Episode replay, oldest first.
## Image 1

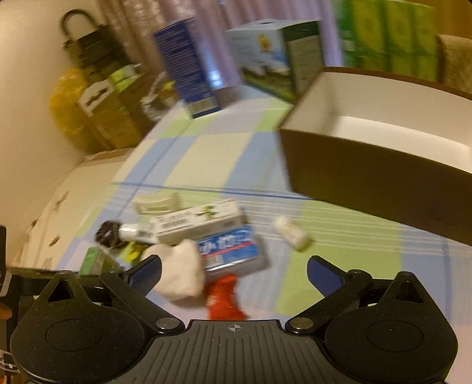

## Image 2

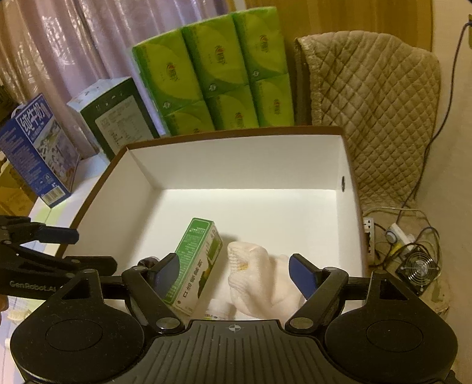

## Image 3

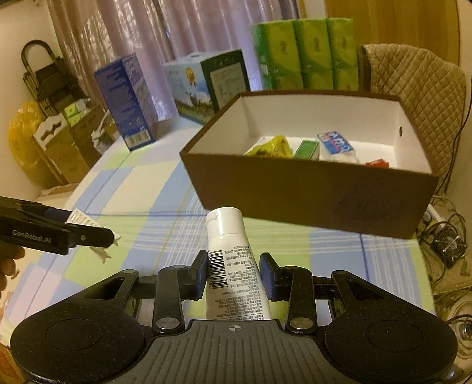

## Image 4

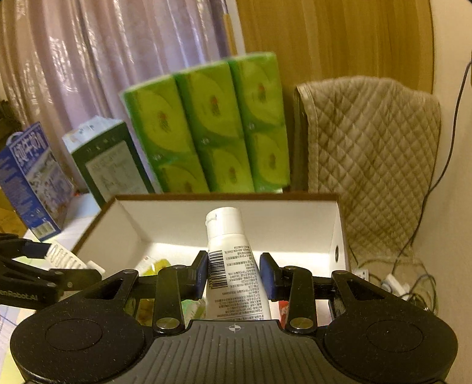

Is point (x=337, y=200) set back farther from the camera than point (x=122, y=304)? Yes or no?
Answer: Yes.
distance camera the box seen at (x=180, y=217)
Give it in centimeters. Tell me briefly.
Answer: That's 33.3 cm.
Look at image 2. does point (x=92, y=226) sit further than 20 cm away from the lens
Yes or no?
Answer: Yes.
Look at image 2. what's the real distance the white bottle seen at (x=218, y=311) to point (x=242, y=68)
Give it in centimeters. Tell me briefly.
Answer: They're about 36.9 cm apart.
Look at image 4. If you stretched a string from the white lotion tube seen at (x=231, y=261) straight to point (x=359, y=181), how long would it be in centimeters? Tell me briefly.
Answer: roughly 47.0 cm
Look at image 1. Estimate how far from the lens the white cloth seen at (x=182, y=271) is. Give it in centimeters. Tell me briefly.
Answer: That's 25.5 cm.
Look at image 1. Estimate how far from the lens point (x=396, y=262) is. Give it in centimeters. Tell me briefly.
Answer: 22.4 cm or so.
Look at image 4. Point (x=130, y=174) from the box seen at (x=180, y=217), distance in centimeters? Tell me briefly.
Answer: Approximately 18.7 cm.
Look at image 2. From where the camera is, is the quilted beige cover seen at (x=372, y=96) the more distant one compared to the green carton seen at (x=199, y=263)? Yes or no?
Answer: Yes.
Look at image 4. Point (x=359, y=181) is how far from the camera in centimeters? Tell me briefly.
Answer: About 48.6 cm.
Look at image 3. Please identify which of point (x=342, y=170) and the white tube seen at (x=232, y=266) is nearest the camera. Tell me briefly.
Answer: The closer one is the white tube seen at (x=232, y=266).
